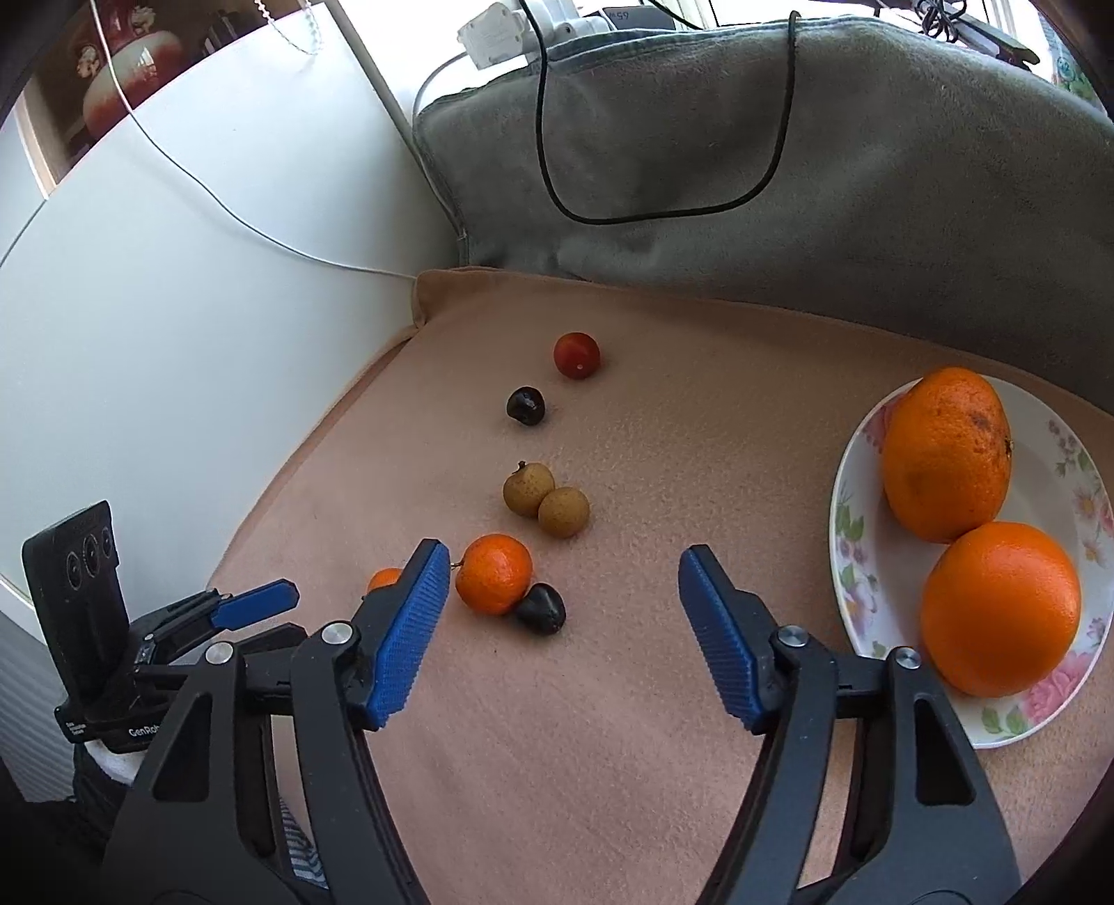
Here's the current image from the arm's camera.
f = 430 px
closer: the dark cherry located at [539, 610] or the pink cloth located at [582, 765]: The pink cloth.
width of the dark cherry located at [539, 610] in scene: 0.9 inches.
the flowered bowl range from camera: 5.3 inches.
